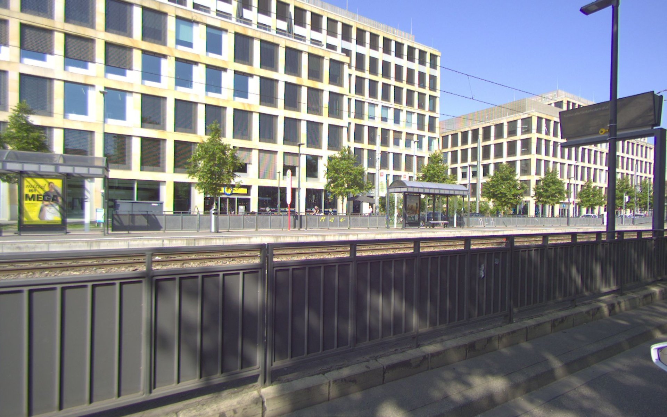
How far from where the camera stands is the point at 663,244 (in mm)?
6348

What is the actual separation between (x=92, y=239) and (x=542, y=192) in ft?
196

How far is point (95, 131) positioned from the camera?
94.3 feet

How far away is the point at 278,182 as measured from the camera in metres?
37.2

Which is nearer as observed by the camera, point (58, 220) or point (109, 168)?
point (58, 220)

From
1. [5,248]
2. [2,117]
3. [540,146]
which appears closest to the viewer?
[5,248]

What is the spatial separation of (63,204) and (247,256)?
8.76 m

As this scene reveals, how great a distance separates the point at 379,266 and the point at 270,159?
105 feet

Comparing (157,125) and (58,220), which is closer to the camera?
(58,220)

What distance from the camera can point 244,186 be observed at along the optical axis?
3563 centimetres

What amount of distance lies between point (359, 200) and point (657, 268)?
140ft

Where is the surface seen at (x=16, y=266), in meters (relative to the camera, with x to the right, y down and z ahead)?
(-7.41, 1.24, 7.94)

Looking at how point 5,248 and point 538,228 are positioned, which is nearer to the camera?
point 5,248

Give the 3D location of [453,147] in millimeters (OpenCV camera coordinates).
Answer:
(26592, -13850, 77530)

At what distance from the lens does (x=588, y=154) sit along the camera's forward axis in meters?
73.8

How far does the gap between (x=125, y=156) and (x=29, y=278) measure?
1070 inches

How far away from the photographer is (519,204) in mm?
45227

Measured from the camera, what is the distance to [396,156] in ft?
197

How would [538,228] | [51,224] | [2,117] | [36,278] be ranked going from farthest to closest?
1. [2,117]
2. [538,228]
3. [51,224]
4. [36,278]

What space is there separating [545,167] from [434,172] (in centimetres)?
2589

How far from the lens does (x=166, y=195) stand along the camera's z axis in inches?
1245

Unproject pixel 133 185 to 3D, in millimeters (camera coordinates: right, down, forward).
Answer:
(-18049, -2159, 30441)

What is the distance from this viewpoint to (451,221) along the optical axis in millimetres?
24550
